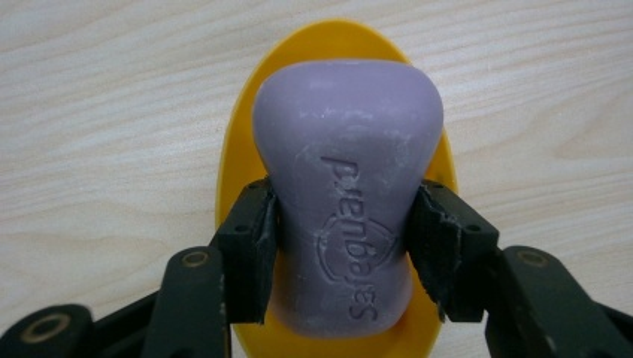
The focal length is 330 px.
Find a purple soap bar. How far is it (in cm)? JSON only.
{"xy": [348, 112], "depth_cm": 7.6}
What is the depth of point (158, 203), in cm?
15.0
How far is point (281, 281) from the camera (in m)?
0.091
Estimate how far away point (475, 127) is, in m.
0.166
